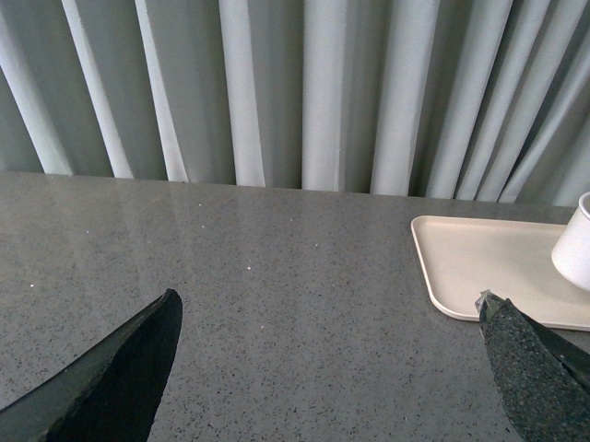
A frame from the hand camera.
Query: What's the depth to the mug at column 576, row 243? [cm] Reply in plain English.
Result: The camera is separated from the mug at column 576, row 243 by 37.9 cm.
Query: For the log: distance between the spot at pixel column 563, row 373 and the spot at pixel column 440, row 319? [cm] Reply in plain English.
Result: A string stretched from the spot at pixel column 563, row 373 to the spot at pixel column 440, row 319 would measure 37.0 cm.
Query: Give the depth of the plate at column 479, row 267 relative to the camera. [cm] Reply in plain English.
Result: From where the picture was taken, the plate at column 479, row 267 is about 50.1 cm away.
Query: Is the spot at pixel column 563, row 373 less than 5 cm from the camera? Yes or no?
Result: no
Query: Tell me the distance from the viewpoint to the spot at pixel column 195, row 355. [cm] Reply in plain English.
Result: From the viewpoint of this photo, the spot at pixel column 195, row 355 is 36.8 cm away.
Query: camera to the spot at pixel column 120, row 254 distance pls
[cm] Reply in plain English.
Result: In this image, the depth of the spot at pixel column 120, row 254 is roughly 51.9 cm.
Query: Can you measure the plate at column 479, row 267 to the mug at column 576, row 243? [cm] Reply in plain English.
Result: Measured in 3D, the distance from the plate at column 479, row 267 to the mug at column 576, row 243 is 13.4 cm.
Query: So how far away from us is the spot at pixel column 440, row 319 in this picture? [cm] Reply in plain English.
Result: Looking through the camera, the spot at pixel column 440, row 319 is about 41.5 cm away.
